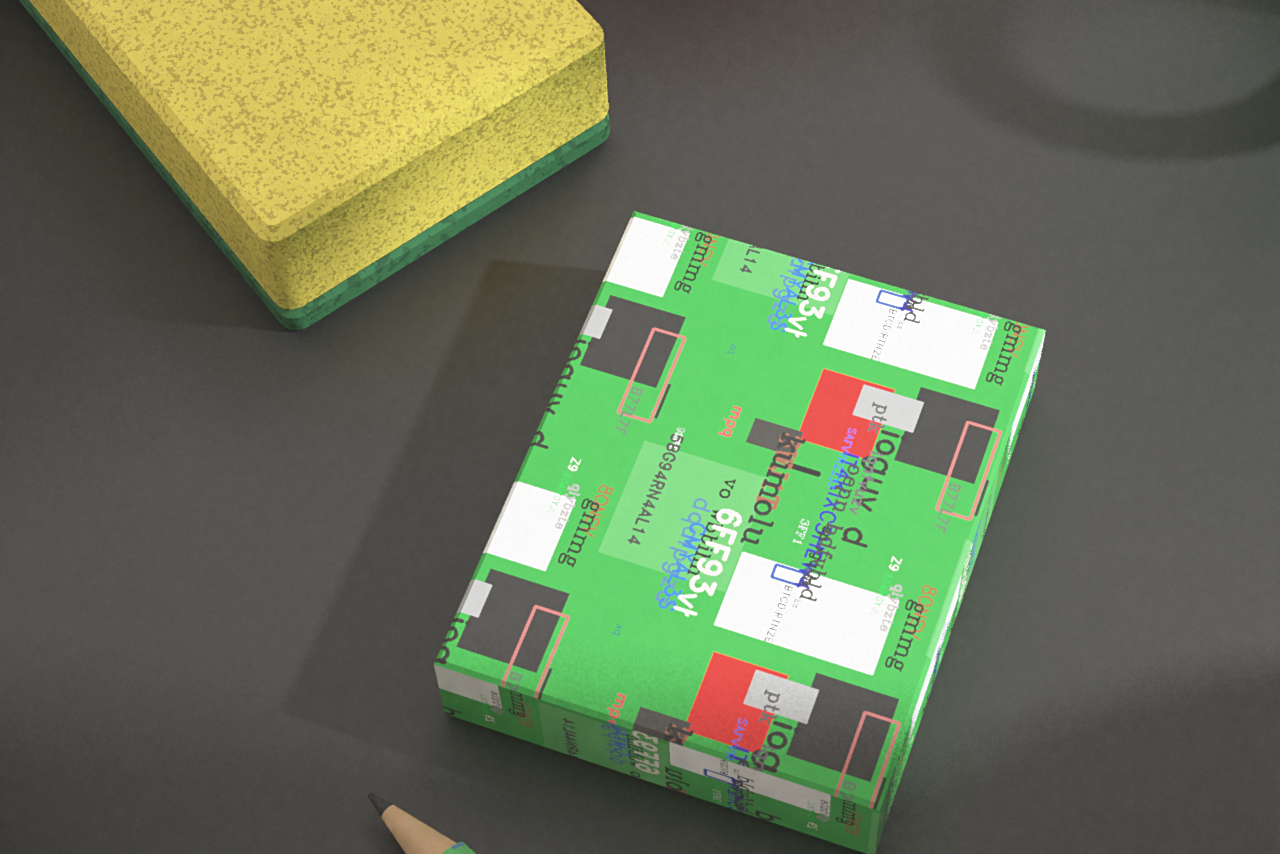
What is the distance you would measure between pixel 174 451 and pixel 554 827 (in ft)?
0.32

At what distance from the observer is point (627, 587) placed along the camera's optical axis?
1.448ft

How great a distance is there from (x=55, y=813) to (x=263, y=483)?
0.07 meters

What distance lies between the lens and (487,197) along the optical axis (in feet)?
1.64

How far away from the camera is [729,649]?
0.43 meters

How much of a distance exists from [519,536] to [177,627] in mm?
63

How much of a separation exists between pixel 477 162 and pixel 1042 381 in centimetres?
10.8

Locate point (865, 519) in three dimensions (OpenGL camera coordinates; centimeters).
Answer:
(3.7, -1.5, -44.6)

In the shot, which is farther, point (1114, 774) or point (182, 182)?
point (182, 182)

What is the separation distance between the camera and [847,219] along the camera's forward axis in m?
0.50

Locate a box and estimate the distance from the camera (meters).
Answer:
[744,530], 0.446 meters

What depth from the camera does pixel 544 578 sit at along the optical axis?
0.44 m

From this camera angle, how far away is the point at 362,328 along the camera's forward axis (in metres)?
0.49

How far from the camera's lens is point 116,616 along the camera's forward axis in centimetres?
46.5

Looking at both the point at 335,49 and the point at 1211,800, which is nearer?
the point at 1211,800

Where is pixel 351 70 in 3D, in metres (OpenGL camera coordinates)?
(-0.051, 0.063, -0.481)

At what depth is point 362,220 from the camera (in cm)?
47.7
